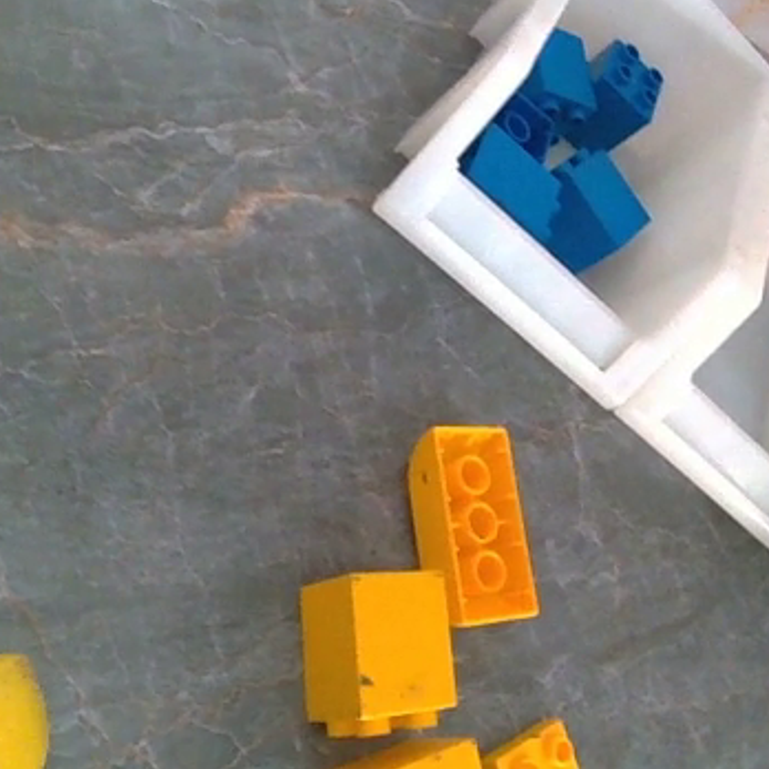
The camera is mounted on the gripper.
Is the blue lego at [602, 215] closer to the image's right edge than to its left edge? Yes
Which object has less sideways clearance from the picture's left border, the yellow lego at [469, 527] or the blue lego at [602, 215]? The yellow lego
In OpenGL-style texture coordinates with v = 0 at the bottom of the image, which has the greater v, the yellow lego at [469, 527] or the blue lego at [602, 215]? The blue lego
